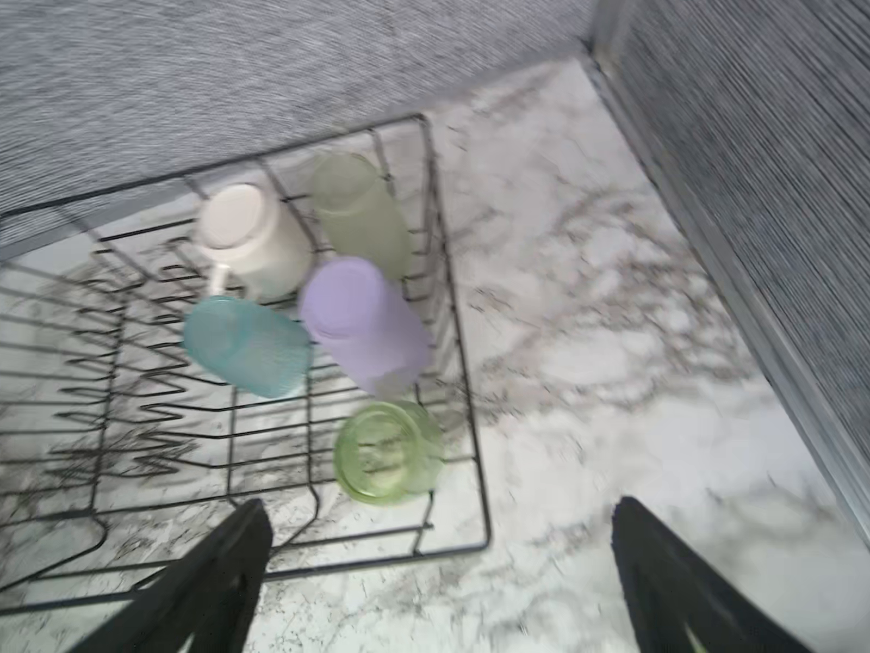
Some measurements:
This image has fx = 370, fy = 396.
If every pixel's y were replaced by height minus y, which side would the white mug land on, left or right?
left

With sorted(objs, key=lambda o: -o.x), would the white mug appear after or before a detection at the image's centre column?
after

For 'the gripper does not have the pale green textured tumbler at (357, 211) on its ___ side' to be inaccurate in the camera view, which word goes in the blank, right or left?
left

